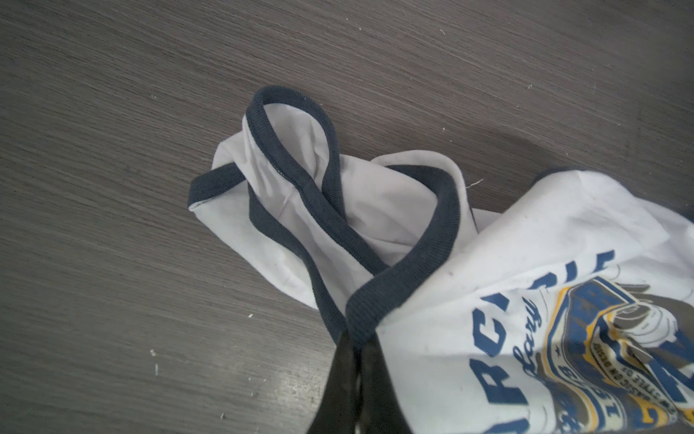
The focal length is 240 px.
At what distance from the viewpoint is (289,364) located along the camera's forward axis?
18.6 centimetres

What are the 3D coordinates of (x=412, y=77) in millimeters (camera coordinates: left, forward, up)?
(-58, 234, 119)

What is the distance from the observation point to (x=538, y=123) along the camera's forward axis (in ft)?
0.819

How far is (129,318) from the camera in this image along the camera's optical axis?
174mm

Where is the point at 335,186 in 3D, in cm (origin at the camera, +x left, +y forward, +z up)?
(1.2, 18.2, 1.6)

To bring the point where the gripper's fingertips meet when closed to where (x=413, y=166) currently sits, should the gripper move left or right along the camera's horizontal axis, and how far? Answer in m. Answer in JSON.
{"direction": "right", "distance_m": 0.052}

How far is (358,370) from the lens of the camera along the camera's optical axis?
7.4 centimetres

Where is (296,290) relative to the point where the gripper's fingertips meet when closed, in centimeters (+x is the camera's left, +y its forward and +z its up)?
(4.0, 8.4, -0.4)

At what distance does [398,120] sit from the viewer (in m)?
0.226

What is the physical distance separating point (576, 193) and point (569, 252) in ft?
0.121

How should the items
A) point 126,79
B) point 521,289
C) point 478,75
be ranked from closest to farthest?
point 521,289 < point 126,79 < point 478,75

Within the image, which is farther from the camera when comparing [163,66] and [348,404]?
[163,66]

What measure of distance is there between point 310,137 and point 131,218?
5.81 inches

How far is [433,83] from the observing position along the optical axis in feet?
0.777

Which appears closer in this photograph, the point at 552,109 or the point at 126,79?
the point at 126,79

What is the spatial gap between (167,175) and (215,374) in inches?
5.74

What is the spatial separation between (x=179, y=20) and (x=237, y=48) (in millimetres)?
53

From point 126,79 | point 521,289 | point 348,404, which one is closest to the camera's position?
point 348,404

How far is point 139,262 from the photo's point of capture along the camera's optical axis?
18.0cm

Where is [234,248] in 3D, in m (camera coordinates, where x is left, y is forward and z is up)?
(0.083, 0.172, -0.025)

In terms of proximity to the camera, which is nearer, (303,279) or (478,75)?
(303,279)

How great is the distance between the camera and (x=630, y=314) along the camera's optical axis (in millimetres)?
204

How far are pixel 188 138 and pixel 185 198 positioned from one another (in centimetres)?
4.6

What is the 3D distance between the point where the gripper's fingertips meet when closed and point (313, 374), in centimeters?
11.9

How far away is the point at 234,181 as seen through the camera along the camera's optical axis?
17.6 cm

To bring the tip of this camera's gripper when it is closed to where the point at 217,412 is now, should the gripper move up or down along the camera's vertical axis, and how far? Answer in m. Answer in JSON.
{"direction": "down", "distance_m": 0.086}

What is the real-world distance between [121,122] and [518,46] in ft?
1.245
